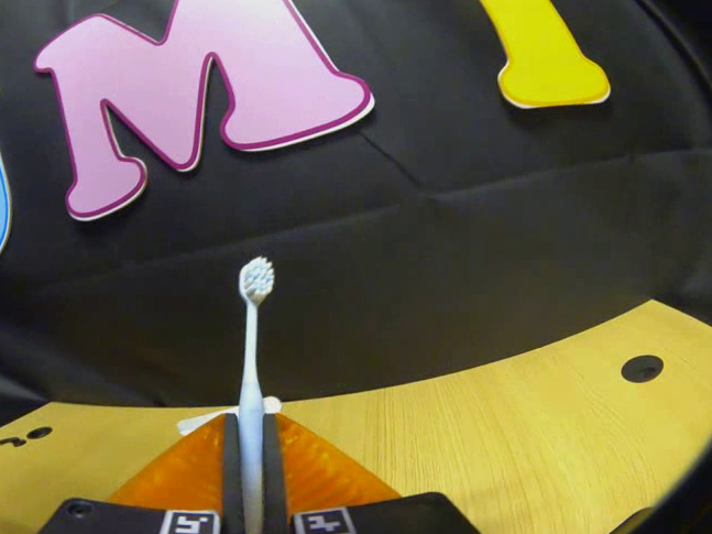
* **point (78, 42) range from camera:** 24cm
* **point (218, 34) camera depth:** 26cm
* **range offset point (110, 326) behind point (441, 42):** 8cm
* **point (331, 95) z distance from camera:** 29cm
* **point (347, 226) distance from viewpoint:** 34cm
